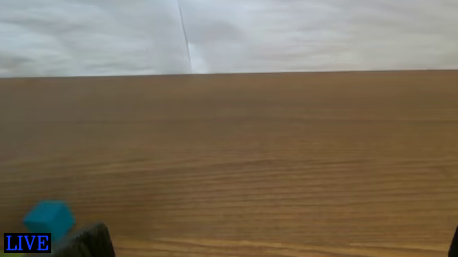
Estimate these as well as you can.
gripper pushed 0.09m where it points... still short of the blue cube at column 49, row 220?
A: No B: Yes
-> B
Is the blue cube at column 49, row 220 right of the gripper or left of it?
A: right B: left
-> B
